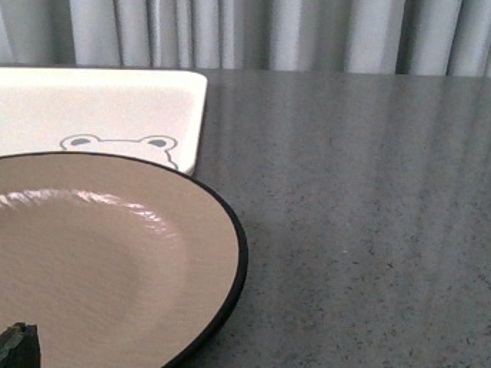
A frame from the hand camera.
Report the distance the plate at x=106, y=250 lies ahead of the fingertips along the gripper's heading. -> approximately 19.8 cm
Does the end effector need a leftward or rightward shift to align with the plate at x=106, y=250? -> left
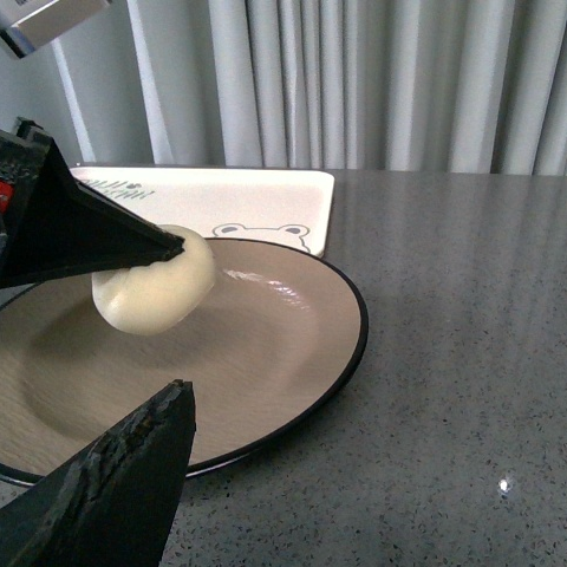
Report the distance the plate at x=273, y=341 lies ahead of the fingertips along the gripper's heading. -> approximately 17.3 cm
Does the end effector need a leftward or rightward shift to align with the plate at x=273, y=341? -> left
